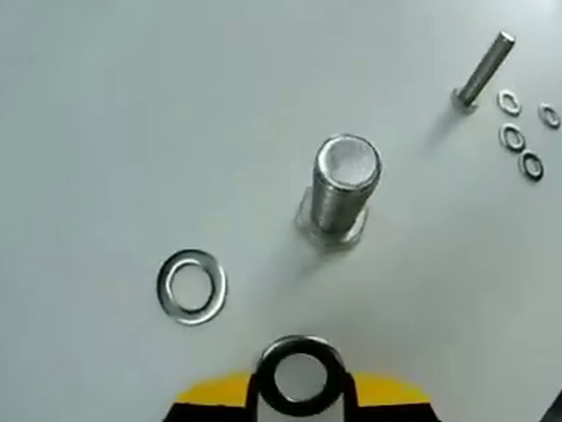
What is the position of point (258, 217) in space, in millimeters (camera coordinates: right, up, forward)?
(-11, -3, 158)

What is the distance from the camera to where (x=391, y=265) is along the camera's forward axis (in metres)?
0.147

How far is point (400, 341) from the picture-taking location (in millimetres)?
138

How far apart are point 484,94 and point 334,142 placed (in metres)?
0.149

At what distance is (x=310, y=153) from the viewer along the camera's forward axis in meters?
0.165

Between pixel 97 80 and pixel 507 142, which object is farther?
pixel 97 80

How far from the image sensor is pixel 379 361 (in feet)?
0.446

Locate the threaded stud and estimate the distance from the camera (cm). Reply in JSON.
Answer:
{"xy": [343, 184], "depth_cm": 9.3}

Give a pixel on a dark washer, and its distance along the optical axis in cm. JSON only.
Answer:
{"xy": [299, 375], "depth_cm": 13.7}

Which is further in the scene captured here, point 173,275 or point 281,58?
point 281,58

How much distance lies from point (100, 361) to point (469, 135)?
0.804 feet

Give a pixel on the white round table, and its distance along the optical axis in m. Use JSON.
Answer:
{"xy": [121, 72], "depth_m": 0.194}

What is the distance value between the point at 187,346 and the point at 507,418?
17.9 cm

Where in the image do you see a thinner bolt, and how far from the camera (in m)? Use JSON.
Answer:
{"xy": [484, 72], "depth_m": 0.134}

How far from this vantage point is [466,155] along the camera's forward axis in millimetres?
159

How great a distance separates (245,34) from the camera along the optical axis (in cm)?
19.2

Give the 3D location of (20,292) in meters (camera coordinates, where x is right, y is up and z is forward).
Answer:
(-0.173, -0.050, 0.158)

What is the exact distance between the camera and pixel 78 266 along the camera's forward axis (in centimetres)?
15.9

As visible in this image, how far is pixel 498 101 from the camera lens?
16.7 cm

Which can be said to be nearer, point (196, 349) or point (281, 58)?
point (196, 349)

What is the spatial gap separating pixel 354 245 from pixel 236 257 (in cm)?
5.7
